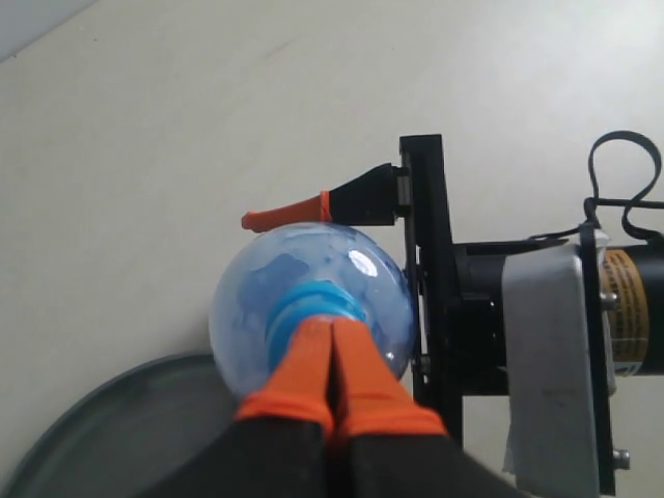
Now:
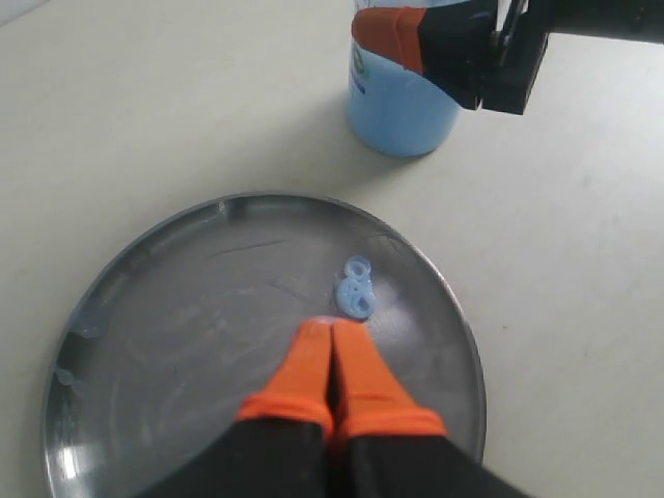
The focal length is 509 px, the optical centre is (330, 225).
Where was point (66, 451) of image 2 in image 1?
out of view
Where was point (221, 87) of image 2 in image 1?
[117, 202]
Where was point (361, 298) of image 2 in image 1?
hidden
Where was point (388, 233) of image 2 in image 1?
hidden
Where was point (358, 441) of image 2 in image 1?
on the gripper
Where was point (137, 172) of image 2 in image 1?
[27, 322]
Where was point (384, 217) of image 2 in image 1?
hidden
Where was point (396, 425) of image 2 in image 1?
on the gripper
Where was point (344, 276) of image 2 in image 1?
hidden
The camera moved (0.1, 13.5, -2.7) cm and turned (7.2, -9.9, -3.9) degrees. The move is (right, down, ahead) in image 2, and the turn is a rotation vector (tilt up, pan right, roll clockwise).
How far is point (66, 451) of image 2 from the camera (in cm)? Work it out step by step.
Same point in image 1: out of view, so can't triangulate
Depth ≈ 29.8 cm
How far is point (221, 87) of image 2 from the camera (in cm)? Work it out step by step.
Same point in image 1: (117, 202)
Lens distortion: small
Corrected for the turn = (117, 202) rotated by (-7.2, 9.9, 3.9) degrees = (214, 255)
Parallax in y = 255 - 87 = 168 px
Pixels from centre = 255 - 225 = 30 px
Depth = (focal length · move down - pixels from centre · move ahead) / parallax = (509 · 13.5 - 30 · (-2.7)) / 168 = (6871.5 - (-81)) / 168 = 6952.5 / 168 = 41.4 cm
